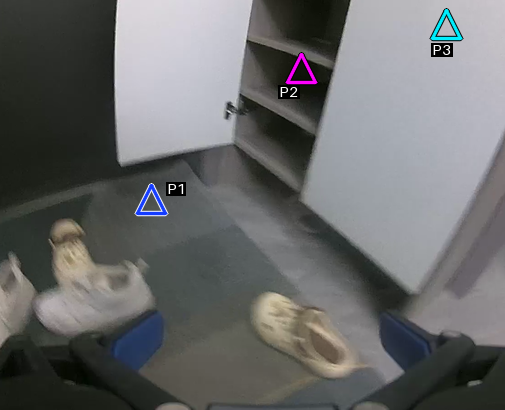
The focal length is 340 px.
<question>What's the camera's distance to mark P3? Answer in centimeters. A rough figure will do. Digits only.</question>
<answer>46</answer>
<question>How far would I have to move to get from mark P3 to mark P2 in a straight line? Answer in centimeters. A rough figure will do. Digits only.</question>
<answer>69</answer>
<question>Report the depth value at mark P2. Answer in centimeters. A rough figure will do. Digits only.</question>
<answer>111</answer>
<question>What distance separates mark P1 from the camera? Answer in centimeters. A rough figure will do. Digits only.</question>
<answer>110</answer>
